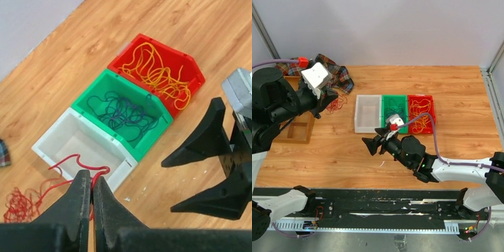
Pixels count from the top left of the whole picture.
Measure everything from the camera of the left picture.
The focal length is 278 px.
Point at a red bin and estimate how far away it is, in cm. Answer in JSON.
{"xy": [127, 51], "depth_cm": 62.6}
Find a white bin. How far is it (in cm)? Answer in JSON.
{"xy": [55, 130], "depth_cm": 58.3}
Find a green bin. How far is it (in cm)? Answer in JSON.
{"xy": [90, 93], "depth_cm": 60.6}
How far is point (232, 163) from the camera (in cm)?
32.6
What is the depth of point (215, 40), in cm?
68.0
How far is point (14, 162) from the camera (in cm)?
65.5
